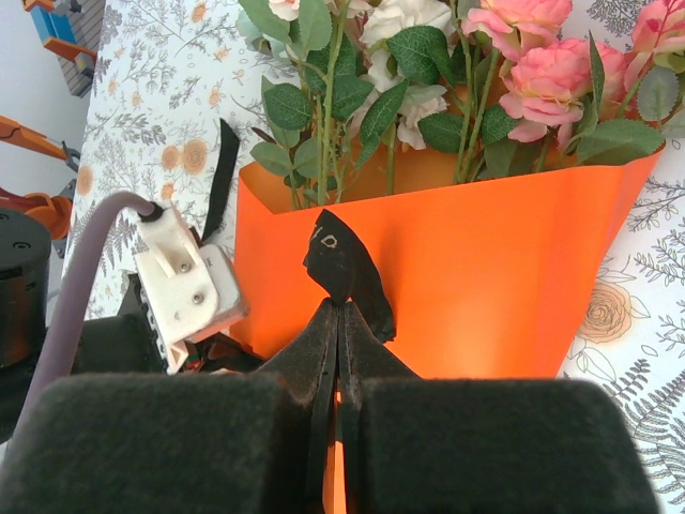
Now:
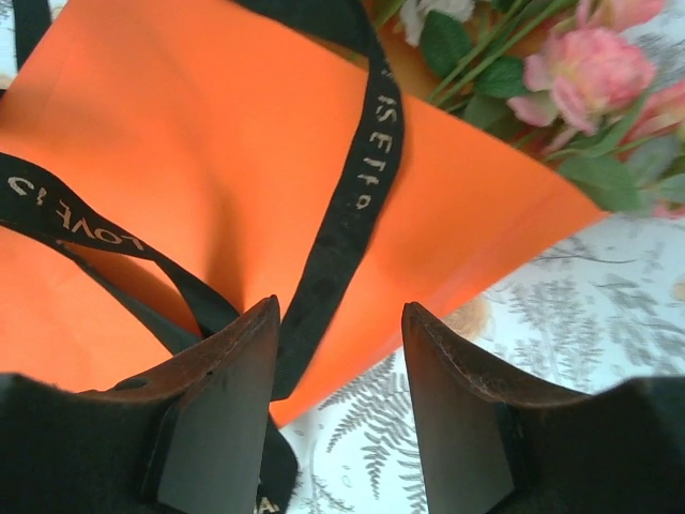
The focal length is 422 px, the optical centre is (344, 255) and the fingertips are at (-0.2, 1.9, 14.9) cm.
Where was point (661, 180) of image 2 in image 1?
[682, 99]
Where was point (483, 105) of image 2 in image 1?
[496, 149]
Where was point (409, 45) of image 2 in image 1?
[421, 150]
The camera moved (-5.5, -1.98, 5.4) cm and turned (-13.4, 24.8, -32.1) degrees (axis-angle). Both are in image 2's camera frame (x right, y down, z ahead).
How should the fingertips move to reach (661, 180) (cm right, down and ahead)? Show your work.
Same point in image 1: (682, 99)
Lens distortion: small
With the camera's turn undone = (682, 99) rotated by (13.4, -24.8, 32.1) degrees = (512, 163)
Disparity in x = 512 − 661 = -149 px
Pixels from centre = 512 − 344 = 168 px
Depth = (focal length × move right − pixels from centre × move ahead) / disparity = (422 × (-5.5) − 168 × 5.4) / (-149) = (-2321 − 907.2) / (-149) = -3228.2 / (-149) = 21.7 cm
Right of the camera ≈ 16.5 cm
Down from the camera ≈ -3.9 cm
From the fingertips = (right, down, depth) − fingertips = (16.5, -3.9, 21.7) − (-0.2, 1.9, 14.9) = (16.7, -5.8, 6.8) cm
Between the fingers? no
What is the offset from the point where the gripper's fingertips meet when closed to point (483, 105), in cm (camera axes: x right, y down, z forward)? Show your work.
Same point in image 1: (496, 149)
Lens distortion: small
With the camera's turn undone = (496, 149) rotated by (13.4, -24.8, 32.1) degrees = (378, 103)
Disparity in x = 378 − 483 = -105 px
Pixels from centre = 378 − 344 = 34 px
Depth = (focal length × move right − pixels from centre × move ahead) / disparity = (422 × (-5.5) − 34 × 5.4) / (-105) = (-2321 − 183.6) / (-105) = -2504.6 / (-105) = 23.9 cm
Right of the camera = (x − centre x) × depth / focal length = (483 − 344) × 23.9 / 422 = 7.9 cm
Down from the camera = (y − centre y) × depth / focal length = (105 − 255) × 23.9 / 422 = -8.5 cm
From the fingertips = (right, down, depth) − fingertips = (7.9, -8.5, 23.9) − (-0.2, 1.9, 14.9) = (8.1, -10.4, 9.0) cm
Between the fingers? no
